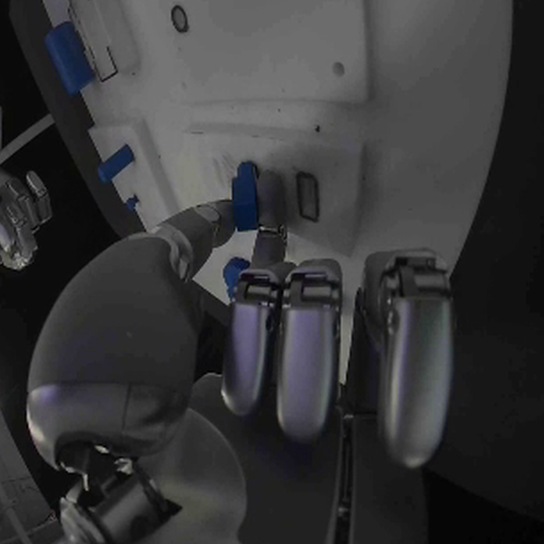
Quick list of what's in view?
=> Robot hand, pale panel surface, blue pieces, part of another robot hand at left
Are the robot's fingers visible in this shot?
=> Yes, several metallic-looking robot fingers are in view.
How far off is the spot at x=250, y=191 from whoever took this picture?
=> 121 mm
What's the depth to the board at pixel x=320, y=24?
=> 67 mm
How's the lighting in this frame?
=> Dim, with dark edges
